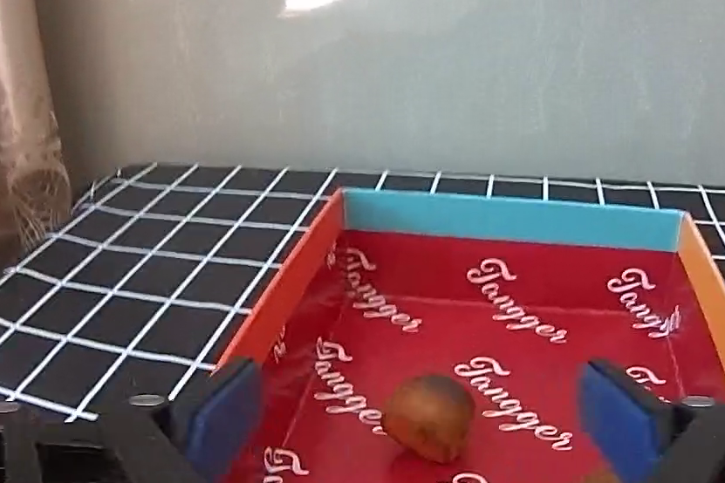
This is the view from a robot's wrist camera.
1. Is the brown fruit at (429,417) small enough across to fit a 19 millimeters opening? Return JSON.
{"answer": false}
2. Which one is deeper in the image, the red box at (510,255) or the brown fruit at (429,417)? Return JSON.
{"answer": "red box"}
